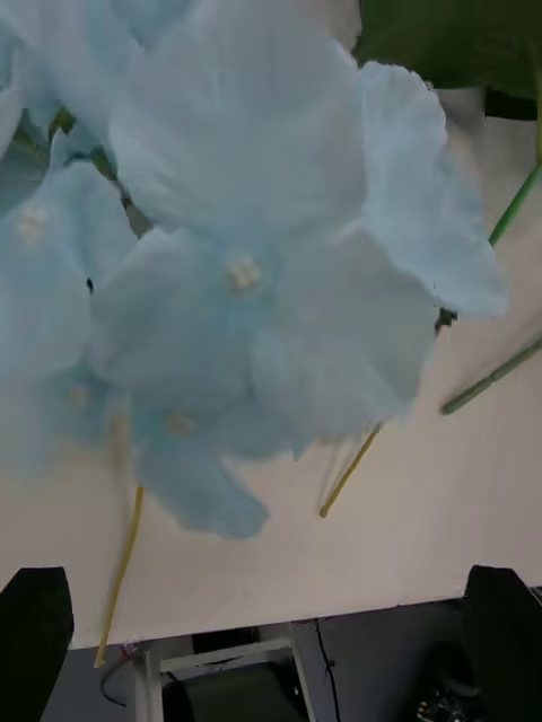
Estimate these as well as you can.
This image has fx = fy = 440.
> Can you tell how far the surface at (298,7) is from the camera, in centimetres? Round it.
15 cm from the camera.
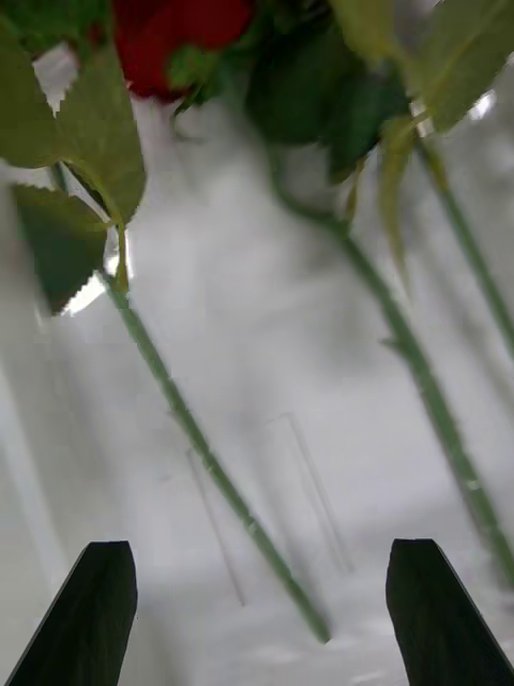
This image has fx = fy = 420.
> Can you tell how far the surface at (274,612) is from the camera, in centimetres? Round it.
20 cm from the camera.
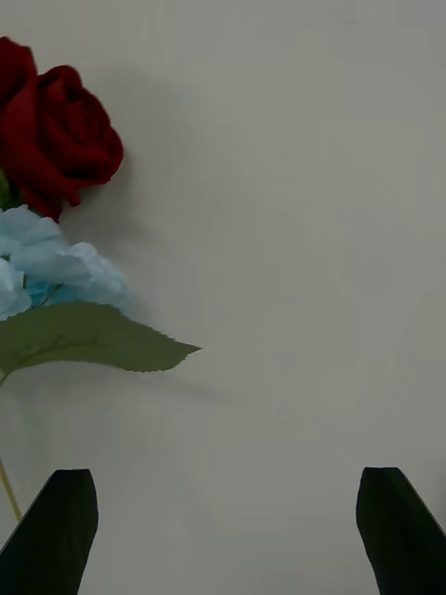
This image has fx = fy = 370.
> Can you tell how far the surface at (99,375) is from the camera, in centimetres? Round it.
25 cm from the camera.
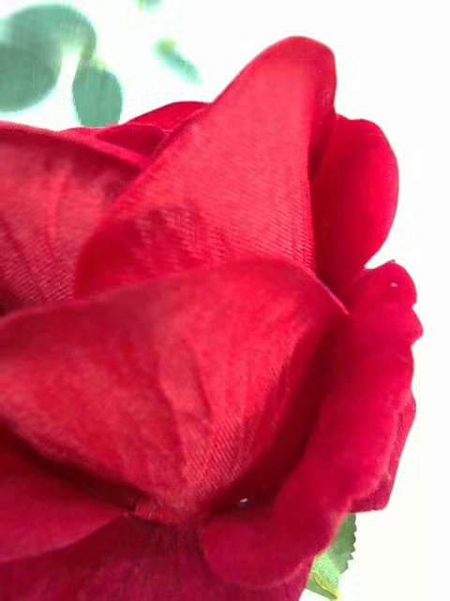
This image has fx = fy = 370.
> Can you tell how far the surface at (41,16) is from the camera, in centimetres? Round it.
21 cm from the camera.
